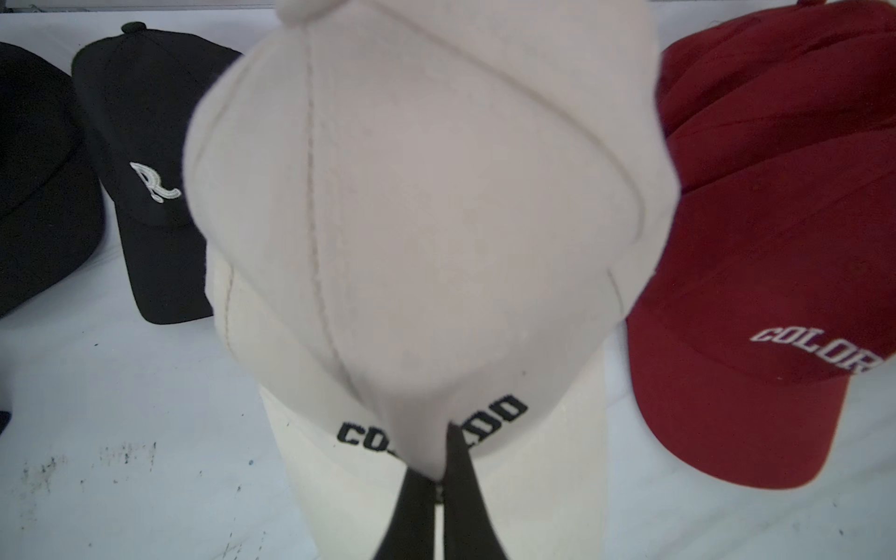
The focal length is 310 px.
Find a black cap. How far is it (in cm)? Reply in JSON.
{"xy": [144, 74], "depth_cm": 22.4}
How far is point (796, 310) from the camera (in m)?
0.18
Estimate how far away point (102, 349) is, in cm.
29.1
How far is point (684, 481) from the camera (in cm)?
25.1
